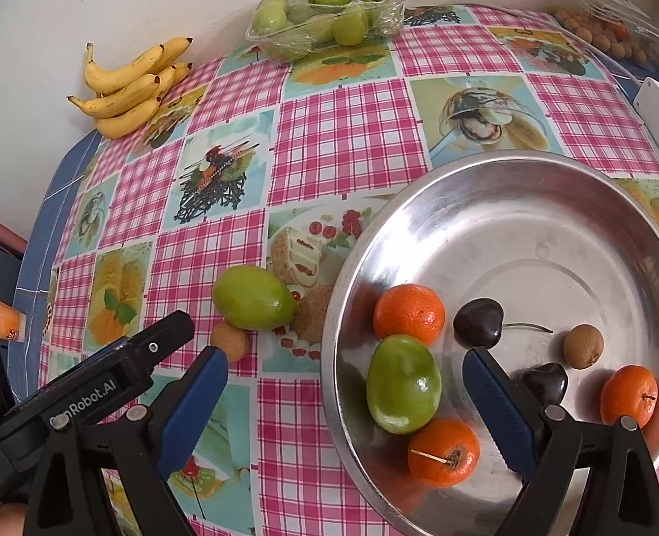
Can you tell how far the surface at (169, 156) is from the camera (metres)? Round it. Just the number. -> 0.31
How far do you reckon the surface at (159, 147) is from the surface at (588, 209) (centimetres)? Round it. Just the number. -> 44
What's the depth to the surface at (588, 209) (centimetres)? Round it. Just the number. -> 14
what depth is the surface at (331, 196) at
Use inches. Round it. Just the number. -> 9
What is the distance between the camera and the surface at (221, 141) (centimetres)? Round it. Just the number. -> 28
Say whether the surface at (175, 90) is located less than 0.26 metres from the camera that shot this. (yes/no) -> No
